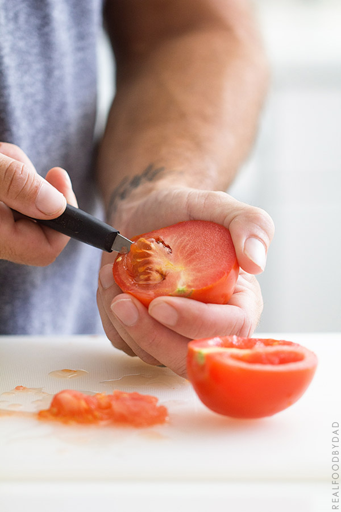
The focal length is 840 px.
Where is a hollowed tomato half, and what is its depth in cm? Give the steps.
Location: (249, 374)
Edges: (188, 372), (313, 375)
Size in pixels = sqrt((313 - 188)^2 + (375 - 372)^2) = 125 px
Actual size ≈ 7.0 cm
Depth = focal length * actual size / size in pixels = 840 * 7.0 / 125 = 47.0 cm
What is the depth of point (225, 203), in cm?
54.7
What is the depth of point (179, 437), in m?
0.469
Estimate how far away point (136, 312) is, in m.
0.516
